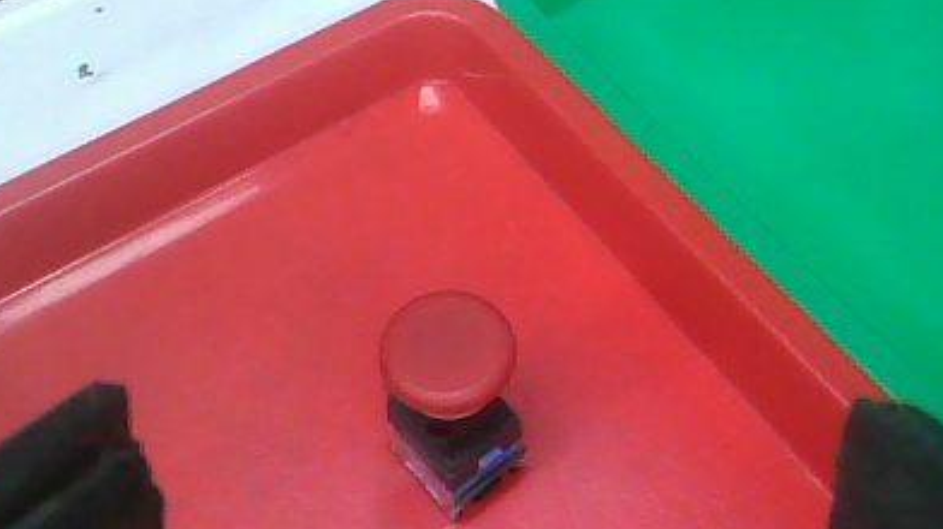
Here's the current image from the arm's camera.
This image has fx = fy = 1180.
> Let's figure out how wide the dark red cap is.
3.6 cm
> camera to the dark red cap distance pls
31.9 cm
